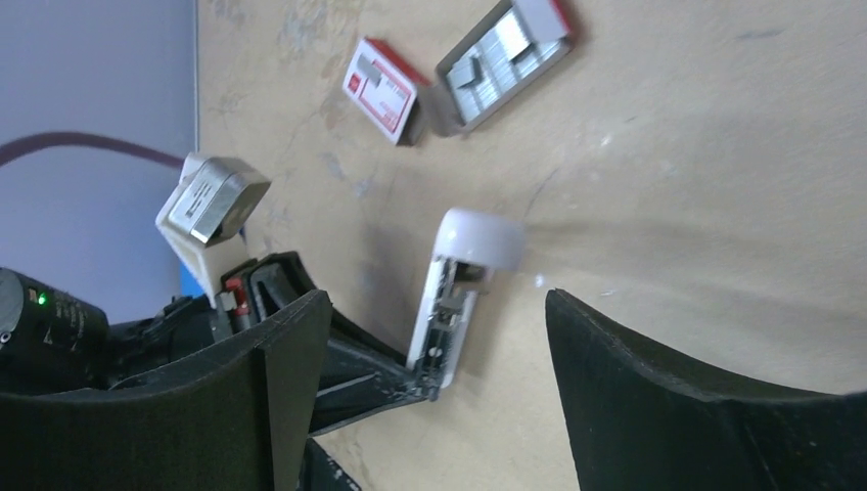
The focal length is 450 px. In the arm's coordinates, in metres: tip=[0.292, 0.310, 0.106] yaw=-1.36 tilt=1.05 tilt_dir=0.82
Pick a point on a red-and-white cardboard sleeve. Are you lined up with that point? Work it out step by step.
Red-and-white cardboard sleeve: pixel (382, 87)
Where the gripper would land, going straight down: (574, 269)
Error right in the picture ≈ -0.118 m
Error up in the picture ≈ 0.102 m
Picture right, in the arm's axes = (cos(yaw), sin(yaw)) = (cos(-1.36), sin(-1.36)) = (0.209, -0.978)
Picture up, in the arm's axes = (-sin(yaw), cos(yaw)) = (0.978, 0.209)
Move = error right * picture right + error up * picture up = -0.118 * (0.209, -0.978) + 0.102 * (0.978, 0.209) = (0.075, 0.137) m
Target = tip + move = (0.292, 0.310) + (0.075, 0.137) = (0.367, 0.447) m
Distance to move = sqrt(0.075^2 + 0.137^2) = 0.156 m
Lined up (within 0.02 m)? 0.156 >= 0.02, so no
